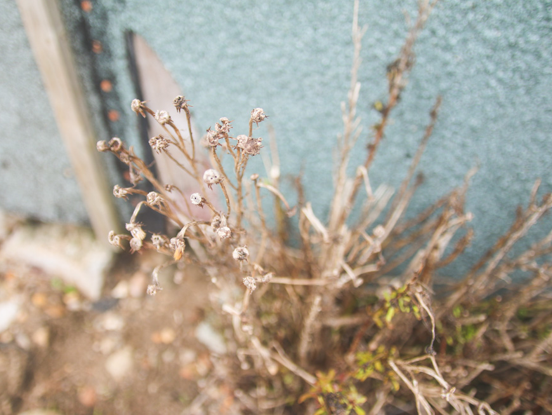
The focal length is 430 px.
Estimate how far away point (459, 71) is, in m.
0.518
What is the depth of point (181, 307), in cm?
72.7
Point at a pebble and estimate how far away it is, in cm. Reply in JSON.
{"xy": [0, 314], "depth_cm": 72.5}
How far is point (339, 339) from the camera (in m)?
0.605
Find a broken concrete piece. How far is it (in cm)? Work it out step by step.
Pixel: (61, 255)
Endpoints: (9, 237), (108, 269)
Span in the image = √((108 − 9)² + (269 − 237)²) = 104 px
Real span ≈ 18.4 cm
Depth = focal length × real span / span in the image = 430 × 18.4 / 104 = 76.1 cm
